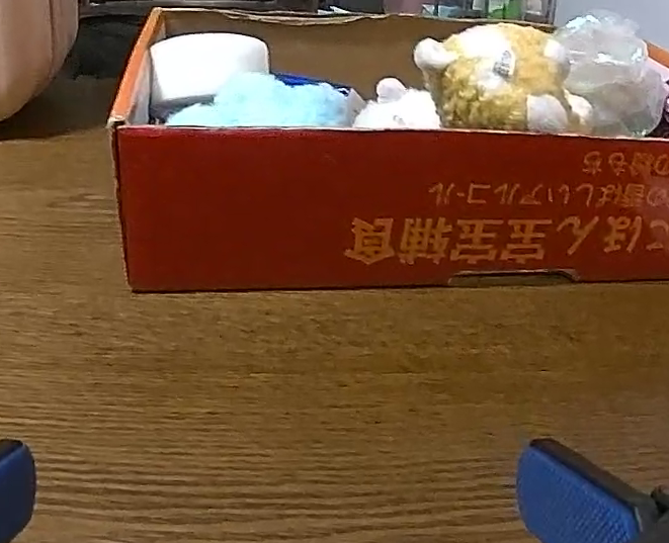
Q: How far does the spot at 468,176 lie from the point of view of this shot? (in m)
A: 0.29
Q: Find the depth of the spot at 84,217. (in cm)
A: 35
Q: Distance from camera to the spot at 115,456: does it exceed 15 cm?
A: yes
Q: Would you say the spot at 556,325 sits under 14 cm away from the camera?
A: no
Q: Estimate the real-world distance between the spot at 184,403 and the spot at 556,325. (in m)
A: 0.15
